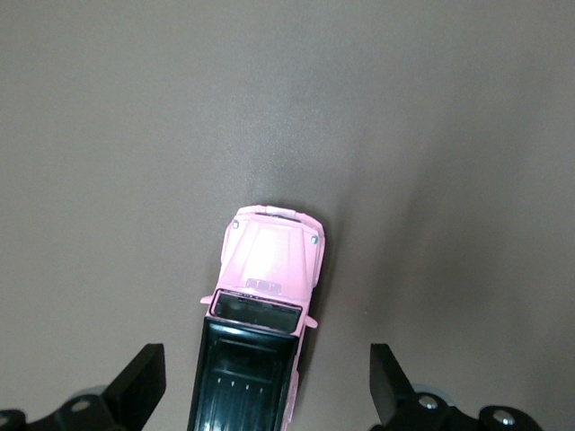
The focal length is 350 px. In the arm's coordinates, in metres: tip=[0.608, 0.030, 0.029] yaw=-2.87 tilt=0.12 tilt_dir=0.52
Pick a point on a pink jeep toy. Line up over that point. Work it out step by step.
Pink jeep toy: pixel (256, 319)
Spot straight below the gripper: (268, 350)
Error right in the picture ≈ -0.004 m
Error up in the picture ≈ 0.018 m
Picture right, in the arm's axes = (cos(yaw), sin(yaw)) = (cos(-2.87), sin(-2.87)) = (-0.963, -0.268)
Picture up, in the arm's axes = (-sin(yaw), cos(yaw)) = (0.268, -0.963)
Move = error right × picture right + error up × picture up = -0.004 × (-0.963, -0.268) + 0.018 × (0.268, -0.963) = (0.009, -0.016) m
Goal = tip + move = (0.608, 0.030) + (0.009, -0.016) = (0.617, 0.014) m
Length of the move = √(0.009² + (-0.016)²) = 0.018 m
Lined up to begin with (within 0.02 m)? 0.018 < 0.02, so yes
